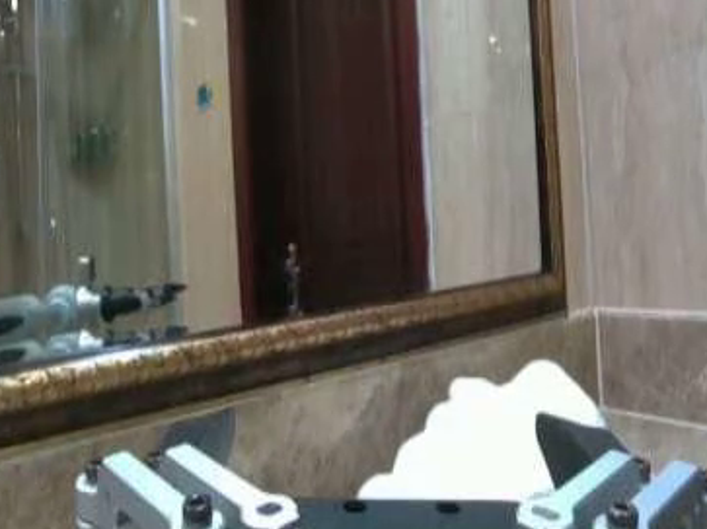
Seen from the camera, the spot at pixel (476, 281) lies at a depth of 1.2 metres.
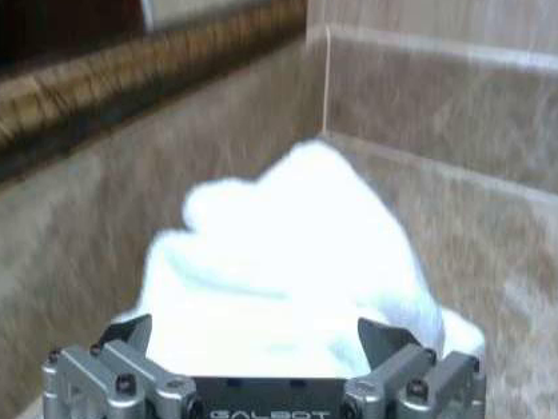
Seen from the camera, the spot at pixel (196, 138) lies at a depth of 0.4 metres.
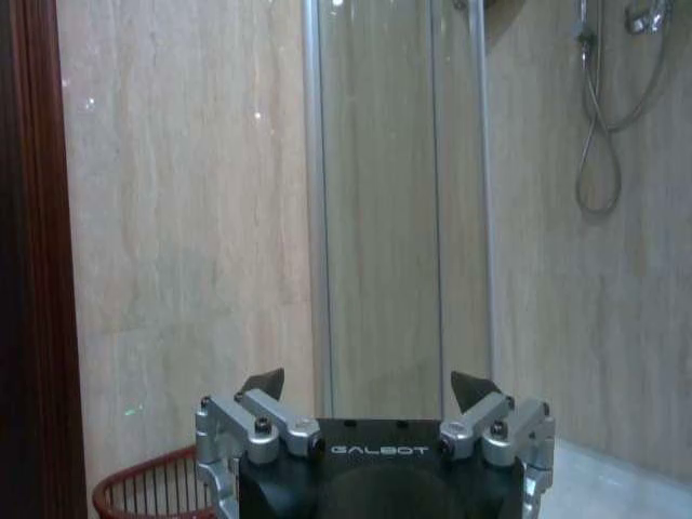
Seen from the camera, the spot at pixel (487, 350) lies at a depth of 0.6 metres.
